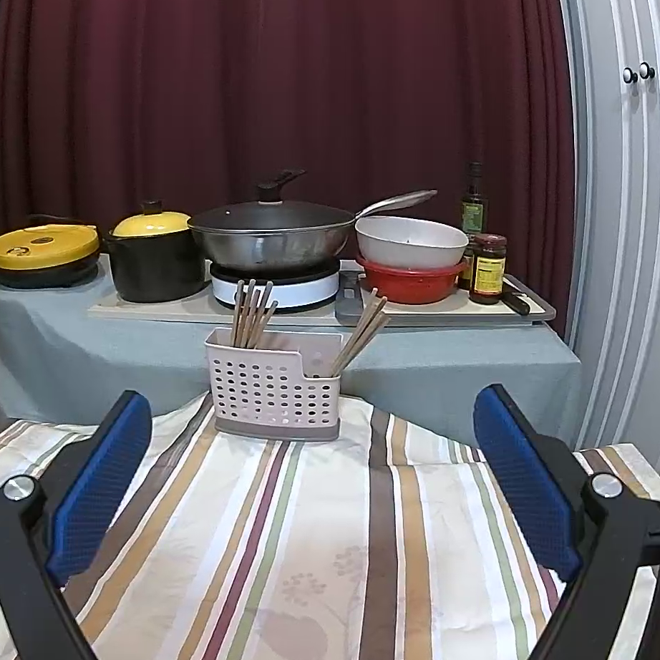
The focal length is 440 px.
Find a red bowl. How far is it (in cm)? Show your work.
Pixel: (404, 286)
Edges: (365, 279), (457, 284)
Size in pixels = √((457 - 365)² + (284 - 279)²) = 92 px
True size ≈ 17.6 cm
Distance from the camera = focal length × true size / size in pixels = 440 × 17.6 / 92 = 84.2 cm
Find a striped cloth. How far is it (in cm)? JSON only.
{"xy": [361, 577], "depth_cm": 33.1}
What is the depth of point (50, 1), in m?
1.032
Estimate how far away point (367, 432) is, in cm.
59.8
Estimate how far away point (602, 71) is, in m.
0.819
